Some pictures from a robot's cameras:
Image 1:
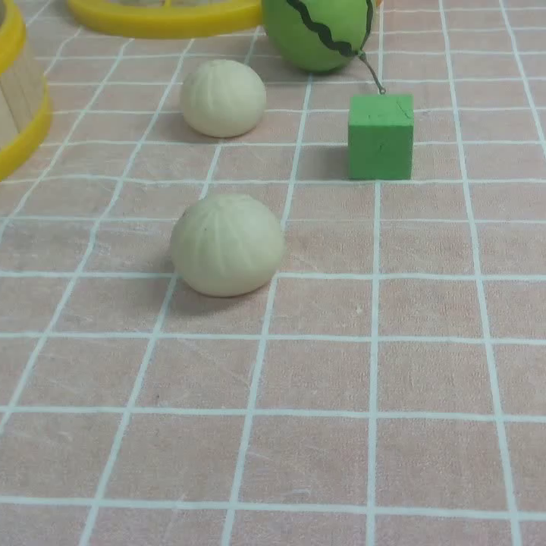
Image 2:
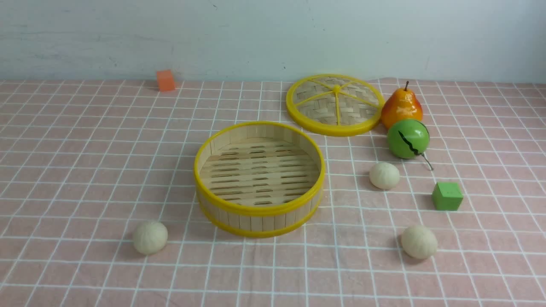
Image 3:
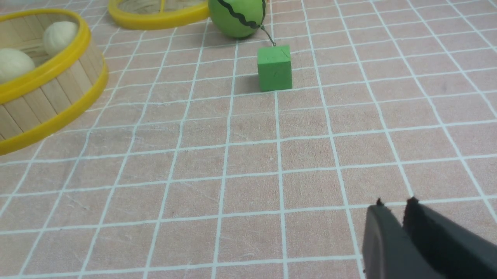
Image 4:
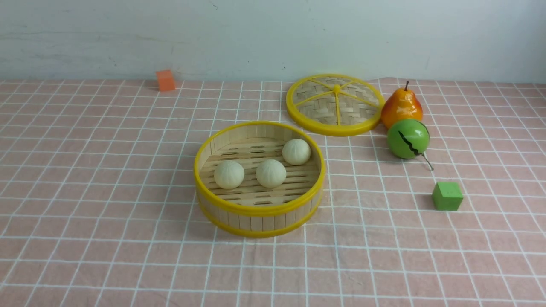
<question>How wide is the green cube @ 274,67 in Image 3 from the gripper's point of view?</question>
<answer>1.4 in</answer>
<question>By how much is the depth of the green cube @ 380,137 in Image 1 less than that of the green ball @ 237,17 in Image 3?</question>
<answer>2.8 in</answer>
